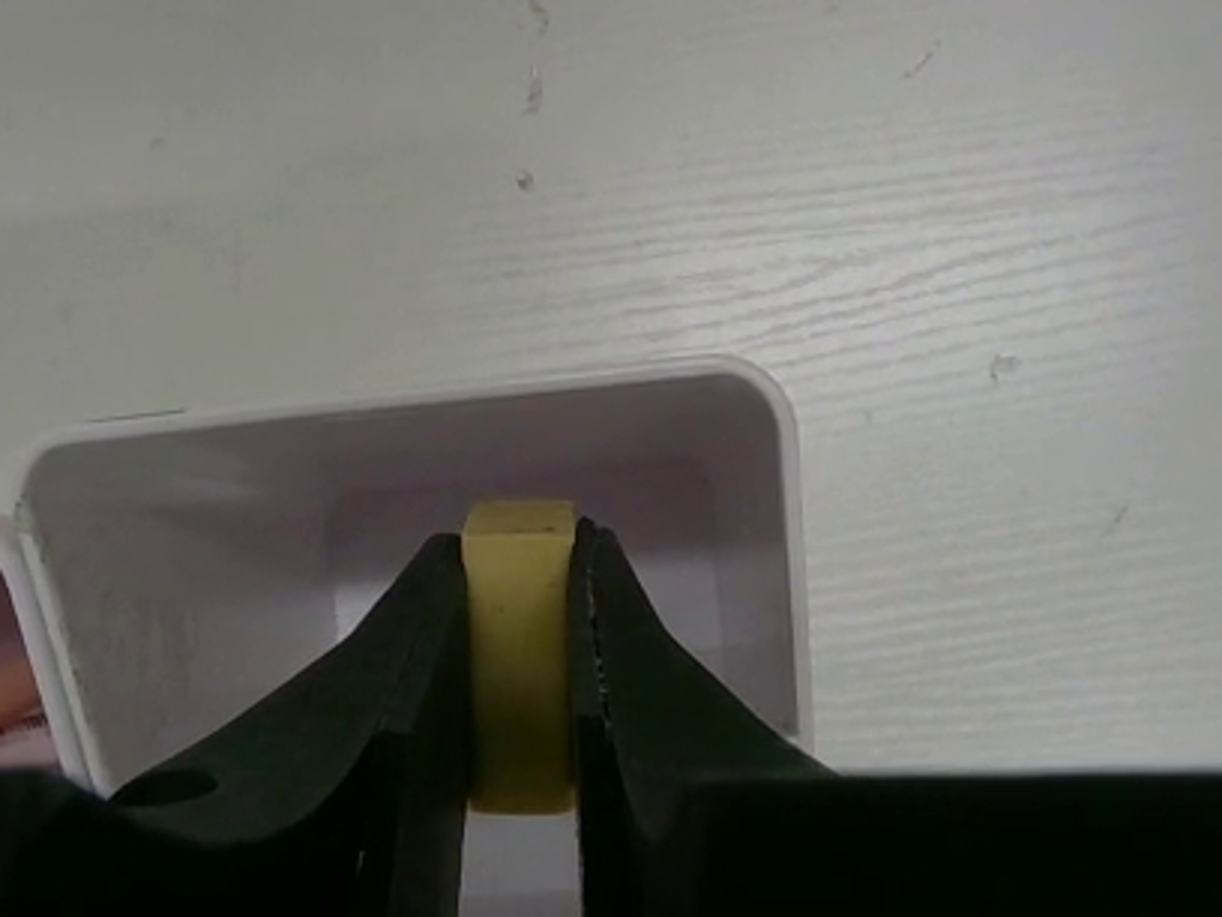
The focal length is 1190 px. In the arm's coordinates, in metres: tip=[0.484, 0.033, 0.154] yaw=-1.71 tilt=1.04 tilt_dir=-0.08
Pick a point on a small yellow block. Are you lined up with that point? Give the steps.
Small yellow block: pixel (519, 543)
Going straight down, the gripper lands at: (527, 556)
Offset right in the picture ~ 0.003 m
Offset up in the picture ~ 0.000 m
Picture right, in the arm's axes = (cos(yaw), sin(yaw)) = (cos(-1.71), sin(-1.71)) = (-0.139, -0.990)
Picture up, in the arm's axes = (-sin(yaw), cos(yaw)) = (0.990, -0.139)
Move = offset right * picture right + offset up * picture up = 0.003 * (-0.139, -0.990) + 0.000 * (0.990, -0.139) = (0.000, -0.003) m
Goal = tip + move = (0.484, 0.033) + (0.000, -0.003) = (0.484, 0.030) m
Distance to move = sqrt(0.000**2 + (-0.003)**2) = 0.003 m
Lined up (within 0.02 m)? 0.003 < 0.02, so yes
